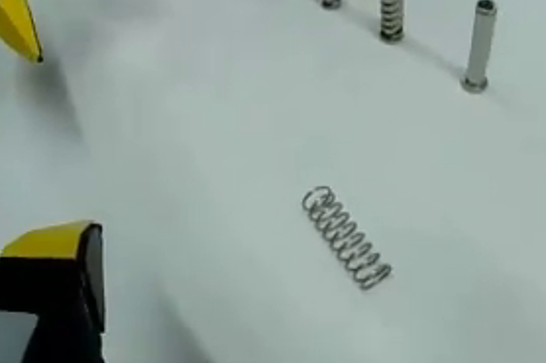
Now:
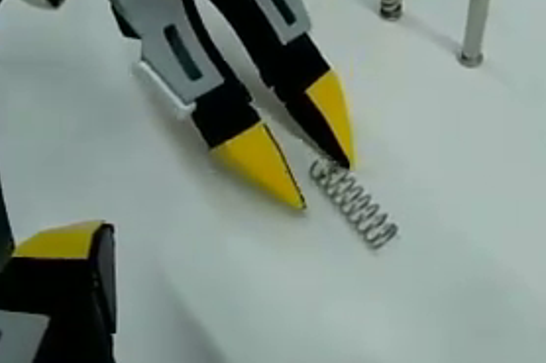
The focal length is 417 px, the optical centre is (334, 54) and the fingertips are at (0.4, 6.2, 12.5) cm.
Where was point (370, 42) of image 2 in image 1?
[370, 65]
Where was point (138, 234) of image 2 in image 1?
[130, 247]
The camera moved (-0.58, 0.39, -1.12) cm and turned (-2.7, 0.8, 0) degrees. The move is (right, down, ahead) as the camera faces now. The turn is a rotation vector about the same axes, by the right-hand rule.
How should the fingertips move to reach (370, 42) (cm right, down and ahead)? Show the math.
Same point in image 1: (370, 65)
Lens distortion: small
Without the rotation = (370, 65) rotated by (2.7, -0.8, 0) degrees = (364, 45)
Disparity in x = 364 − 370 = -6 px, too small to triangulate
Depth ≈ 28.1 cm
Right of the camera = (x − centre x) × depth / focal length = (370 − 334) × 28.1 / 417 = 2.4 cm
Down from the camera = (y − centre y) × depth / focal length = (42 − 54) × 28.1 / 417 = -0.8 cm
From the fingertips = (right, down, depth) − fingertips = (2.4, -0.8, 28.1) − (0.4, 6.2, 12.5) = (2.0, -7.0, 15.6) cm
Would the fingertips close on that exact spot? no
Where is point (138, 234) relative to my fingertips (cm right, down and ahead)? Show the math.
Same point in image 1: (130, 247)
Lens distortion: too large to triangulate
Depth ≈ 18.4 cm
Right of the camera ≈ -10.1 cm
Down from the camera ≈ 9.3 cm
From the fingertips = (right, down, depth) − fingertips = (-10.1, 9.3, 18.4) − (0.4, 6.2, 12.5) = (-10.5, 3.1, 5.9) cm
Would the fingertips close on that exact spot? no
